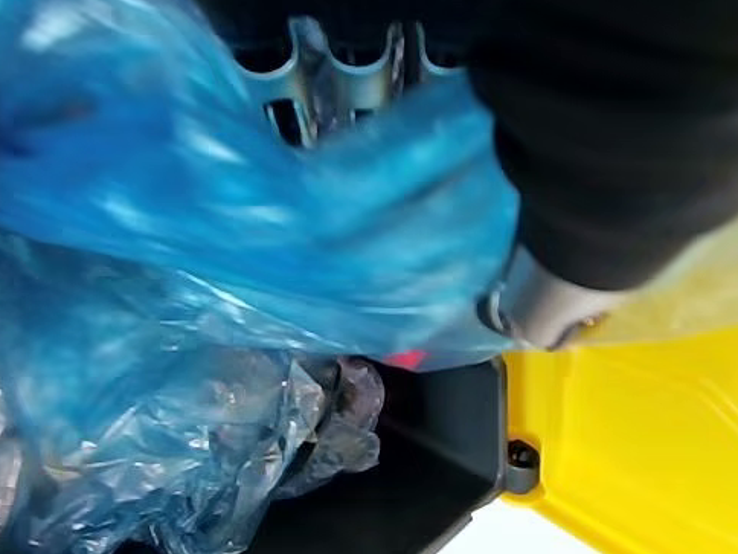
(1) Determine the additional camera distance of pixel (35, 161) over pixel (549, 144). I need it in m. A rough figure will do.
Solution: 0.04
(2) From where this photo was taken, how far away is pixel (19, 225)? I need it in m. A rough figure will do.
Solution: 0.12
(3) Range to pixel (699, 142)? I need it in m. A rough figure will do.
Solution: 0.06
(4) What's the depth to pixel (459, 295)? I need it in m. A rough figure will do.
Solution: 0.11
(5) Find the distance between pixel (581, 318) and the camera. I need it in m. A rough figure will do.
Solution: 0.10
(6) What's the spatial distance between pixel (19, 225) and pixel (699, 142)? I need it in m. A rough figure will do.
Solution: 0.14
